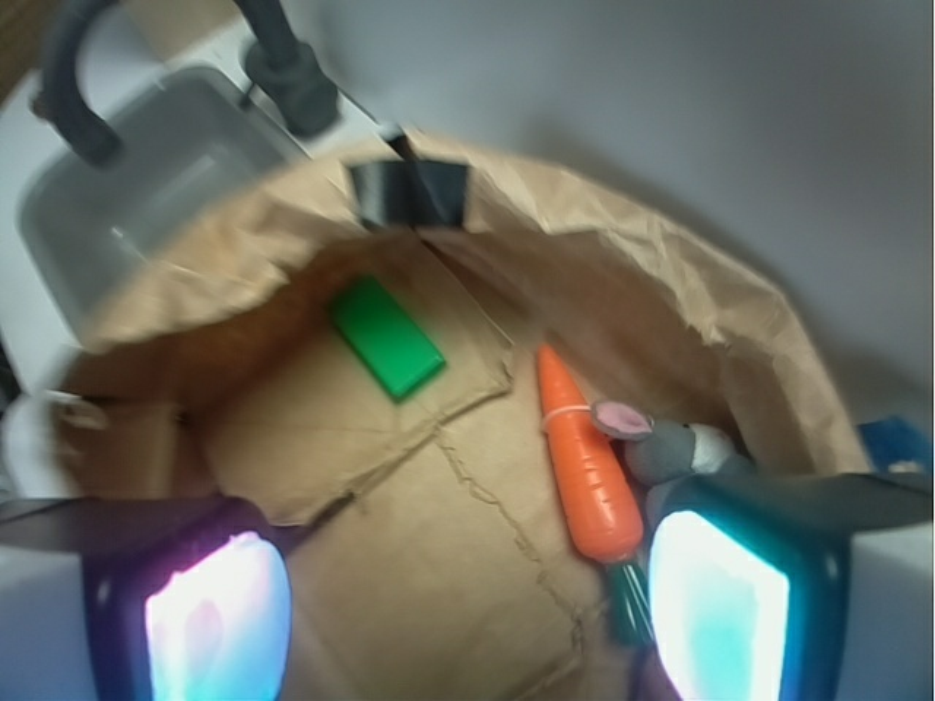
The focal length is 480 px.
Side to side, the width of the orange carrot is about 26 millimeters.
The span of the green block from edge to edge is 31 millimeters.
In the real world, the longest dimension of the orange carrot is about 93 millimeters.
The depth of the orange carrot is 196 millimeters.
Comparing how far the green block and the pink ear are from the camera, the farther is the green block.
